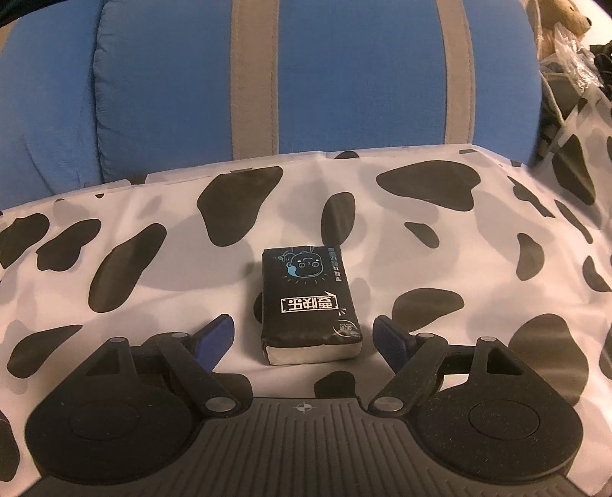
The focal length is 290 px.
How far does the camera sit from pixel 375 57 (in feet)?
0.72

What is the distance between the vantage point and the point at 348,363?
139 millimetres

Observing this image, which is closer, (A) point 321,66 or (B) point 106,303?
(B) point 106,303

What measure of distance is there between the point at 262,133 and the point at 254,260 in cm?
12.7

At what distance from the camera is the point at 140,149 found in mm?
241

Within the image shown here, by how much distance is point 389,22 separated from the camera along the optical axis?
0.20 m

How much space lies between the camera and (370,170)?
0.25m

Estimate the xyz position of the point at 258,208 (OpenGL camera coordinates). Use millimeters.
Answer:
(-37, 38, -228)

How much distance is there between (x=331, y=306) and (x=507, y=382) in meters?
0.10

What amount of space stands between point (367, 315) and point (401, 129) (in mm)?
197

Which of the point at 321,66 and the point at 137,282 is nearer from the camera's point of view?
the point at 137,282

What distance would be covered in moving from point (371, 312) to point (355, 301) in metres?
0.01

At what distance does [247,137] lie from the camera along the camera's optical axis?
246 mm

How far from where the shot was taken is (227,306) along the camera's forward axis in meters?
0.17

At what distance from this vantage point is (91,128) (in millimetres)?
231

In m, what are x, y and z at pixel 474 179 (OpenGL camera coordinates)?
(0.164, 0.073, -0.233)

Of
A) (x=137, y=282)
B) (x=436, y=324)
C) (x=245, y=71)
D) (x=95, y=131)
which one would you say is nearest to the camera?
(x=436, y=324)

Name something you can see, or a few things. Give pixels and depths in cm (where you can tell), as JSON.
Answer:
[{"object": "teddy bear", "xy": [565, 15]}, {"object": "black tissue pack", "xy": [310, 301], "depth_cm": 14.7}, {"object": "cow-print cloth", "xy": [459, 244], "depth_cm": 18.9}]
